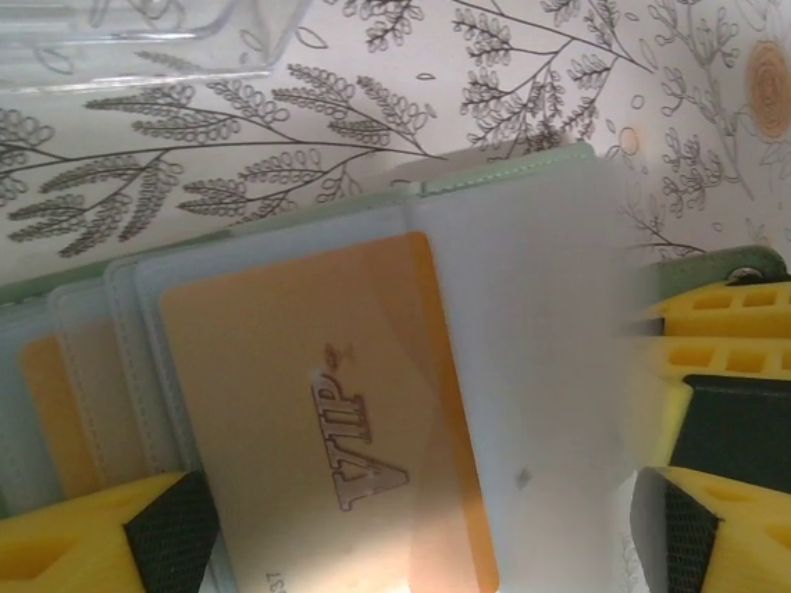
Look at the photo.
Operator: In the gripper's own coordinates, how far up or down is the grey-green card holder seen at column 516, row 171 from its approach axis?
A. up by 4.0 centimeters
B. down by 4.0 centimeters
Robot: A.
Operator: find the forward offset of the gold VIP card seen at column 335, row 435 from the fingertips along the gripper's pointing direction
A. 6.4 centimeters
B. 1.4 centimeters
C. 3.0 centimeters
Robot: B.
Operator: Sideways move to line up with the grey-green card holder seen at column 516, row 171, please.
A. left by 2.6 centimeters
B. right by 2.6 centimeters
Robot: B.
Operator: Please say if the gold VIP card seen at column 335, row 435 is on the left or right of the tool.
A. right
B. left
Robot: B.
